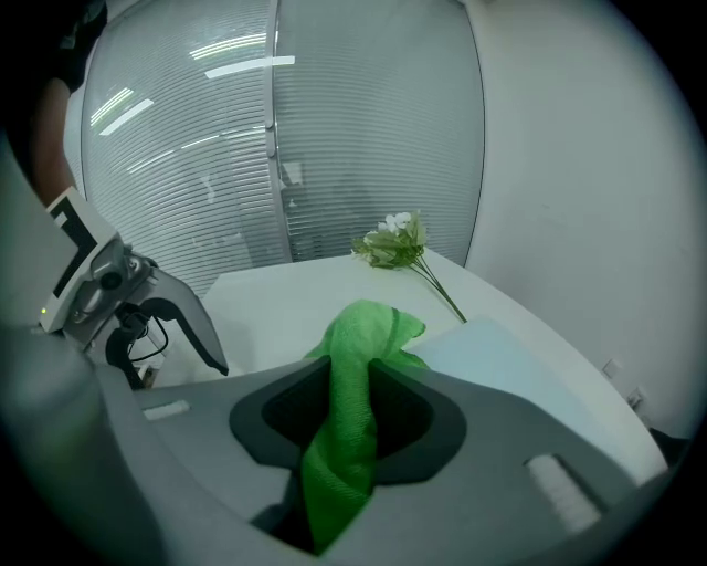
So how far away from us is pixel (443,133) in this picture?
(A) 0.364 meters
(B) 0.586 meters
(B)
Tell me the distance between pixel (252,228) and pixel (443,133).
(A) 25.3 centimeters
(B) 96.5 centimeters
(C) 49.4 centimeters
(B)
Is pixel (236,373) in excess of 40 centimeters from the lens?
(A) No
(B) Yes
(A)
